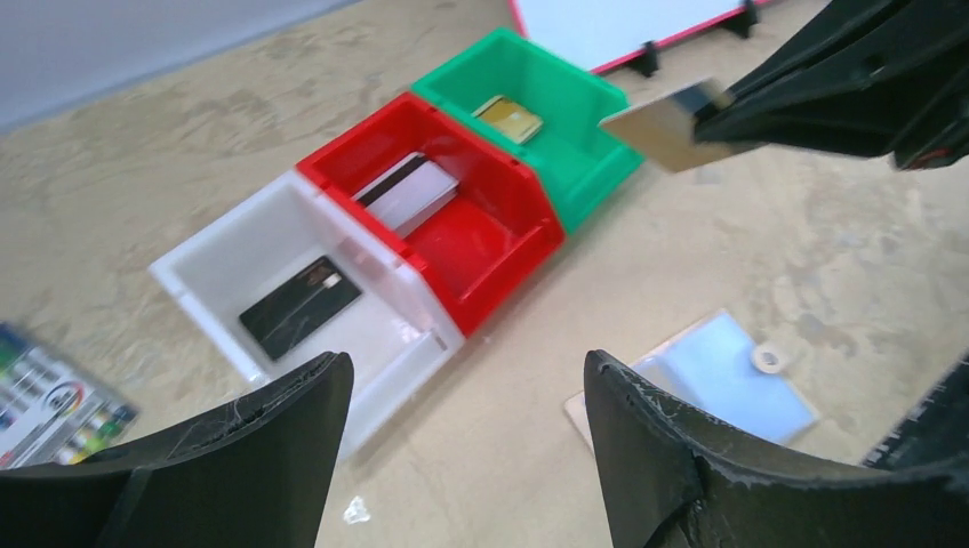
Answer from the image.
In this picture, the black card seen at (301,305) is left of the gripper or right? left
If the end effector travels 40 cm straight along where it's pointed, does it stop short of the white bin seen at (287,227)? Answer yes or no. No.
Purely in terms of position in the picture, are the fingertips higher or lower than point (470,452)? Higher.
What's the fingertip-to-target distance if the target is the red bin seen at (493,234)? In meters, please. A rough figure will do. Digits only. 0.29
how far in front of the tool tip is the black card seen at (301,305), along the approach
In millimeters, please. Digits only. 169
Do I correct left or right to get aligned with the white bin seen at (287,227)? left
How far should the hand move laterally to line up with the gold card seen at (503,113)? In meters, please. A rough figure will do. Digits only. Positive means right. 0.02
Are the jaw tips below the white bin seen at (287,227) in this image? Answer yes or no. Yes.
